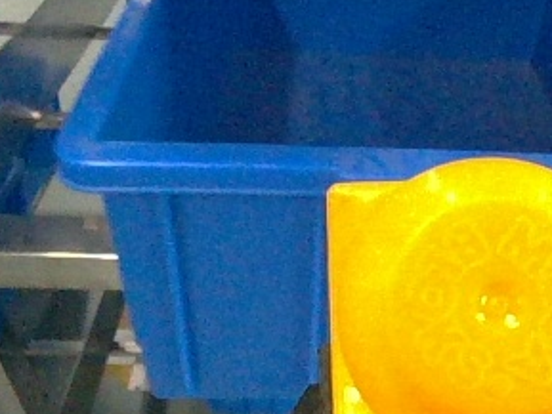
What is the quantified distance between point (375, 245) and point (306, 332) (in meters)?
0.334

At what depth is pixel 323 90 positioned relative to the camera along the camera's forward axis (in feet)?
2.445

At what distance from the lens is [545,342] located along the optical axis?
0.063 m

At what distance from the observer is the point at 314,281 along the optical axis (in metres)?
0.376

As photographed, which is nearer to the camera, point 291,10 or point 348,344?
point 348,344

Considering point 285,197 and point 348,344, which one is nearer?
point 348,344

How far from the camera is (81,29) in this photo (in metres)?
0.928

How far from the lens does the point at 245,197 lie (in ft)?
1.126

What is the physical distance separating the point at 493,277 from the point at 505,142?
0.652 meters

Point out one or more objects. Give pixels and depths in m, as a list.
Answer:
- open blue bin (430, 75): 0.769 m
- yellow block (495, 342): 0.064 m

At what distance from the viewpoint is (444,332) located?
64 millimetres

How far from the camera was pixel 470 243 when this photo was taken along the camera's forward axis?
0.215 feet

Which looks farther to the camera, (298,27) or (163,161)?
(298,27)

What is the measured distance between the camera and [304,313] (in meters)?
0.388

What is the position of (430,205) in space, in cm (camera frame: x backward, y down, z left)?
(-6.8, 0.0, -1.4)

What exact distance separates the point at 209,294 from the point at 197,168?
8.0 cm

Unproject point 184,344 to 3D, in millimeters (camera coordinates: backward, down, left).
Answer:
(-401, 71, 46)

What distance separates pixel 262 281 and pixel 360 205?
0.996 ft
